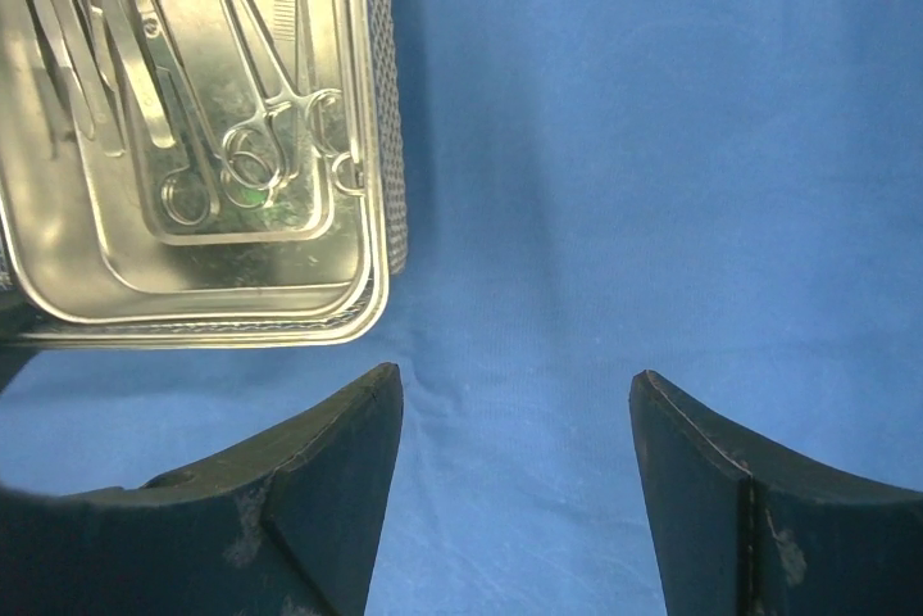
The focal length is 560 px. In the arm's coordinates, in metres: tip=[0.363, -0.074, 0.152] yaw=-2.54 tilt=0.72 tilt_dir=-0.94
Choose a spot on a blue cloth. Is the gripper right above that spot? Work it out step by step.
Blue cloth: at (689, 161)
Spot straight below the gripper: (524, 311)
Error right in the picture: about 0.078 m
Error up in the picture: about 0.074 m
Picture right, in the arm's axes = (cos(yaw), sin(yaw)) = (cos(-2.54), sin(-2.54)) = (-0.824, -0.566)
Picture up, in the arm's axes = (-sin(yaw), cos(yaw)) = (0.566, -0.824)
Move = error right * picture right + error up * picture up = 0.078 * (-0.824, -0.566) + 0.074 * (0.566, -0.824) = (-0.022, -0.105) m
Target = tip + move = (0.363, -0.074) + (-0.022, -0.105) = (0.341, -0.179) m
Distance to move = sqrt((-0.022)^2 + (-0.105)^2) = 0.107 m
Lined up (within 0.02 m)? 0.107 >= 0.02, so no
